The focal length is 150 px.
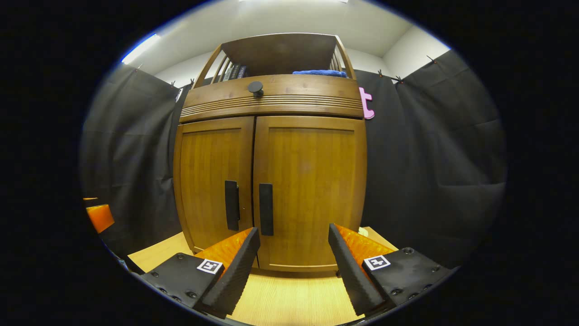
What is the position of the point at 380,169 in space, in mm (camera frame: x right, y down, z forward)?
(642, 25, 883)

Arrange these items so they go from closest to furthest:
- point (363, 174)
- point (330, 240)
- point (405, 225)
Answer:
point (330, 240), point (363, 174), point (405, 225)

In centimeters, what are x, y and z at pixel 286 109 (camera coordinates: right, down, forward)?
(-1.0, -15.5, 32.1)

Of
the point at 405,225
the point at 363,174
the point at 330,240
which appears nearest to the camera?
the point at 330,240

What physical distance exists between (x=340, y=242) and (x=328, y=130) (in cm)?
27.8

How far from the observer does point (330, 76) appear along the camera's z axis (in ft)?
1.09

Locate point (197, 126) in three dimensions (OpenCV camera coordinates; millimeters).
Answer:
(-261, -128, 329)

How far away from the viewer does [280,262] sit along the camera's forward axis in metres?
0.34

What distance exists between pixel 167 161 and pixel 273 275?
3.737ft

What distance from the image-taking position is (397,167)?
2.796ft

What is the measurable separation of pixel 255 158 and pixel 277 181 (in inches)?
3.09

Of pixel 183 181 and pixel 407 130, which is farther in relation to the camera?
pixel 407 130

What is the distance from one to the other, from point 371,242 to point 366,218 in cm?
101.2

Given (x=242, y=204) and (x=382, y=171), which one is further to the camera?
(x=382, y=171)

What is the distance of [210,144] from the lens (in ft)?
1.08

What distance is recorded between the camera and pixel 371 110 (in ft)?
2.92

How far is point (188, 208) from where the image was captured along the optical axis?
1.095 feet

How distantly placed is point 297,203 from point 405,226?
3.410 ft

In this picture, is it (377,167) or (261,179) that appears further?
(377,167)

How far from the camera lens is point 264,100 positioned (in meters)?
0.33

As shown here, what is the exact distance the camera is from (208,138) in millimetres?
329

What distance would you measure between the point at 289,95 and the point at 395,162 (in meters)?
0.95

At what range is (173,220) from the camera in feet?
2.82
